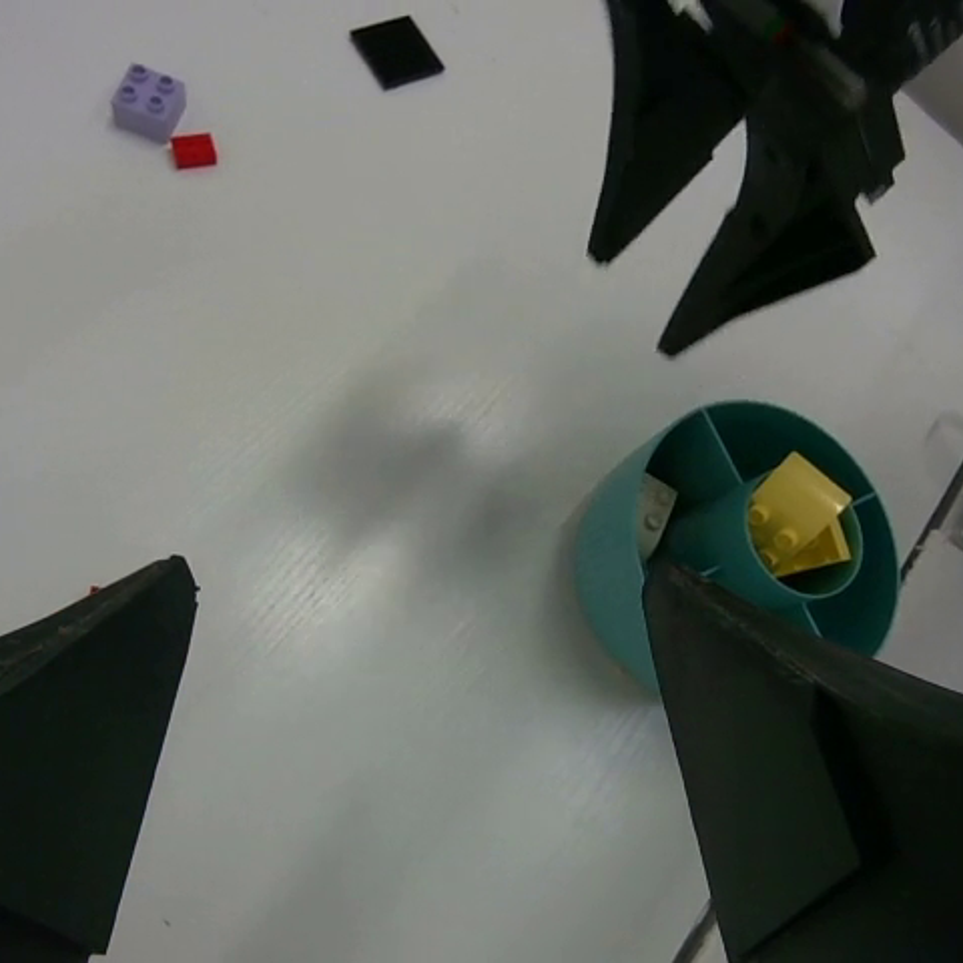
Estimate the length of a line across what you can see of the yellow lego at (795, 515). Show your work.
True span: about 4.4 cm
Endpoints: (756, 549), (834, 483)
Span in the image = sqrt((834 - 756)^2 + (549 - 483)^2) = 102 px
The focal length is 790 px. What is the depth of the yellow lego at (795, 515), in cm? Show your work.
Distance from the camera = focal length * true span / span in the image = 790 * 4.4 / 102 = 34.1 cm
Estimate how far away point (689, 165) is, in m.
0.299
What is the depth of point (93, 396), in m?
0.409
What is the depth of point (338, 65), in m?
0.512
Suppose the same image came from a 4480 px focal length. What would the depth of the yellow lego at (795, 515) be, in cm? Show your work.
Distance from the camera = focal length * true span / span in the image = 4480 * 4.4 / 102 = 193.3 cm
